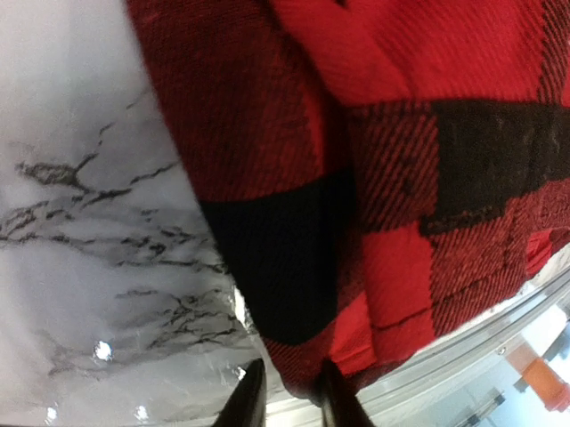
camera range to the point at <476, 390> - 30.0 cm.
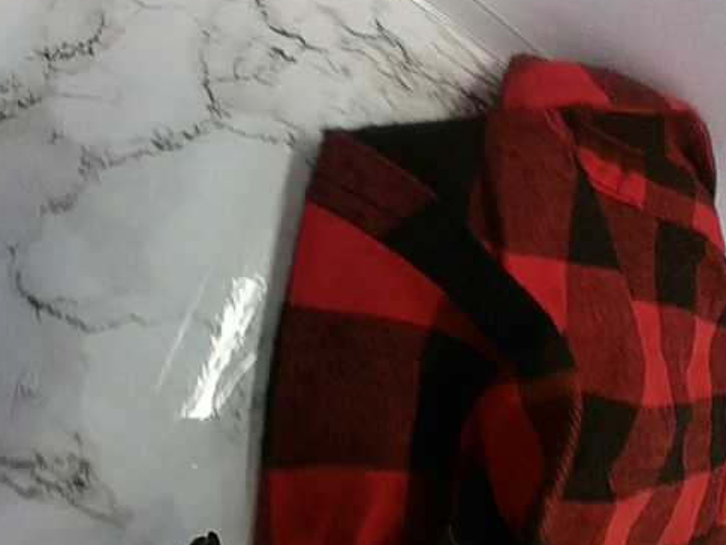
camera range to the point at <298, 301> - 11.8 cm.
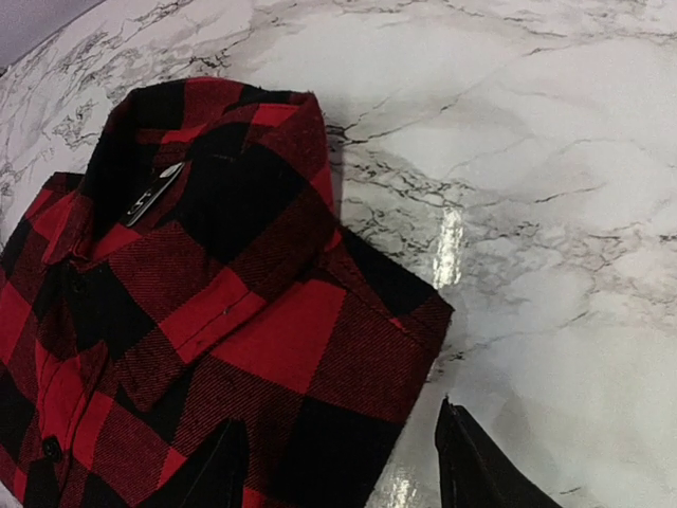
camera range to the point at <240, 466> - 8.6 cm.
